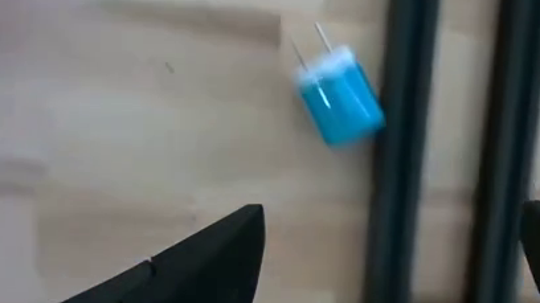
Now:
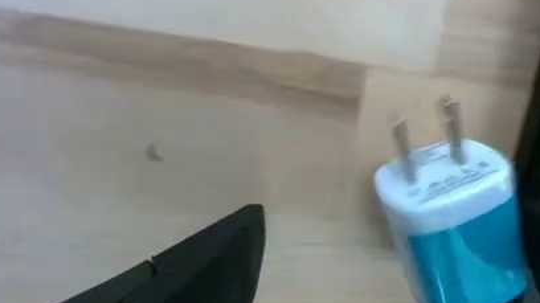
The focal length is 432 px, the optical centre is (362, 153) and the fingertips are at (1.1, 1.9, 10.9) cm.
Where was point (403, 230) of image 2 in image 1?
[300, 92]
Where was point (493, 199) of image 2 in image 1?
[344, 67]
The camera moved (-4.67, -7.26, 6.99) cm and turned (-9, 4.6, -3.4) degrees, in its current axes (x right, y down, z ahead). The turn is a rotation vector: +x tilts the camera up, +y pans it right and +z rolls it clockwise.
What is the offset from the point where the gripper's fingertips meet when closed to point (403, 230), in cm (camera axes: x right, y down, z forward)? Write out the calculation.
Same point in image 1: (300, 92)
Lens distortion: small
Without the rotation = (300, 92) rotated by (9, -4.6, 3.4) degrees = (267, 14)
Parallax in y = 14 − 230 = -216 px
Pixels from centre = 14 − 153 = -139 px
Depth = (focal length × move down − pixels from centre × move ahead) ÷ parallax = (432 × (-7.26) − (-139) × 6.99) ÷ (-216) = (-3136.32 − (-971.61)) ÷ (-216) = -2164.71 ÷ (-216) = 10.0 cm
Right of the camera = (x − centre x) × depth ÷ focal length = (403 − 362) × 10.0 ÷ 432 = 0.9 cm
Down from the camera = (y − centre y) × depth ÷ focal length = (230 − 153) × 10.0 ÷ 432 = 1.8 cm
From the fingertips = (right, down, depth) − fingertips = (0.9, 1.8, 10.0) − (1.1, 1.9, 10.9) = (-0.2, -0.1, -0.9) cm
Between the fingers? yes
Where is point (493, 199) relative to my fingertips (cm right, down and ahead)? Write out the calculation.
Same point in image 1: (344, 67)
Lens distortion: small
Without the rotation = (344, 67) rotated by (9, -4.6, 3.4) degrees = (315, -9)
Parallax in y = -9 − 199 = -208 px
Pixels from centre = -9 − 153 = -162 px
Depth = (focal length × move down − pixels from centre × move ahead) ÷ parallax = (432 × (-7.26) − (-162) × 6.99) ÷ (-208) = (-3136.32 − (-1132.38)) ÷ (-208) = -2003.94 ÷ (-208) = 9.6 cm
Right of the camera = (x − centre x) × depth ÷ focal length = (493 − 362) × 9.6 ÷ 432 = 2.9 cm
Down from the camera = (y − centre y) × depth ÷ focal length = (199 − 153) × 9.6 ÷ 432 = 1.0 cm
From the fingertips = (right, down, depth) − fingertips = (2.9, 1.0, 9.6) − (1.1, 1.9, 10.9) = (1.8, -0.9, -1.3) cm
Between the fingers? maybe
